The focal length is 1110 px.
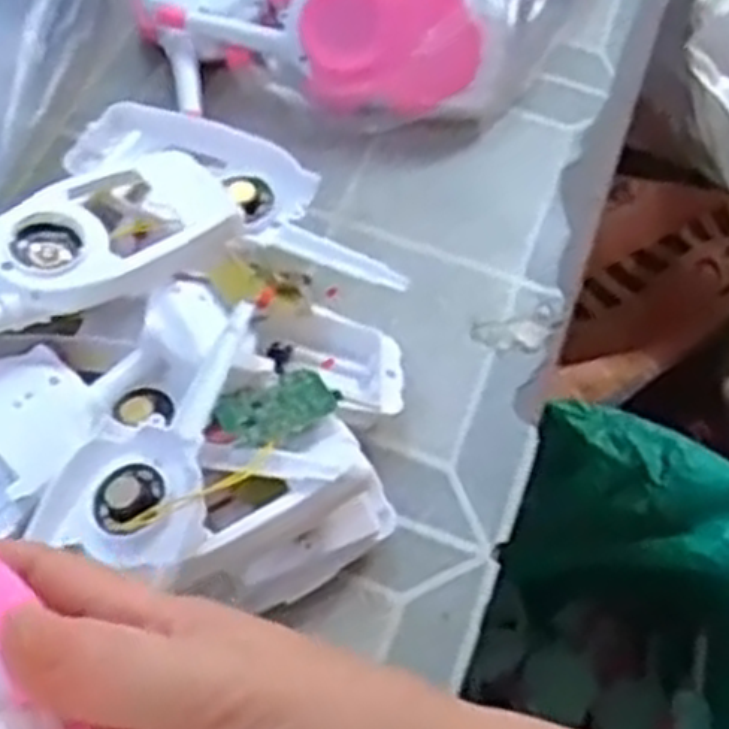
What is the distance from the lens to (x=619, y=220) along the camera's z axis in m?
1.130

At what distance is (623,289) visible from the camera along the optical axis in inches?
44.16

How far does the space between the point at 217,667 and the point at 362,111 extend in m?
0.362

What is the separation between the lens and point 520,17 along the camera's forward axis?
56.9 cm

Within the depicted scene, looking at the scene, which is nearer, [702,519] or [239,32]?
[239,32]

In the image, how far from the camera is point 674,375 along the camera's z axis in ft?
3.467

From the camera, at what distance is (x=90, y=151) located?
19.90 inches

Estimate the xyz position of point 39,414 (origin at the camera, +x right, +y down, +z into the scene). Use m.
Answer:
(-0.123, 0.019, 0.410)

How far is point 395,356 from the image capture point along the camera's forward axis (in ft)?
1.564

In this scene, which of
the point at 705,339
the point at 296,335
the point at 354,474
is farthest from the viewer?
the point at 705,339

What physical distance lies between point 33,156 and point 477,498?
26.4 centimetres

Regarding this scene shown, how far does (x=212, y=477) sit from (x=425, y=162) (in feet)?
0.742

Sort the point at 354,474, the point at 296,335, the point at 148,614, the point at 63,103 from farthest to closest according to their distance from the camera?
the point at 63,103 > the point at 296,335 > the point at 354,474 > the point at 148,614

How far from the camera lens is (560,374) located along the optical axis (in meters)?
1.088

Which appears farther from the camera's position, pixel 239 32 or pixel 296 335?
pixel 239 32

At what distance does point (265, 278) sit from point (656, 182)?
0.757 meters

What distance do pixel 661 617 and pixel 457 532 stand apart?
0.640m

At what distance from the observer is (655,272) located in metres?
1.101

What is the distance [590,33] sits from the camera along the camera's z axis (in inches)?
24.60

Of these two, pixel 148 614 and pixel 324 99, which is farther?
pixel 324 99

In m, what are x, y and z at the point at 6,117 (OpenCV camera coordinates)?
(-0.158, -0.109, 0.478)

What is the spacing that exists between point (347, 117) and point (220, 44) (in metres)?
0.076

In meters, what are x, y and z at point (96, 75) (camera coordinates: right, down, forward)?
(-0.140, -0.151, 0.573)
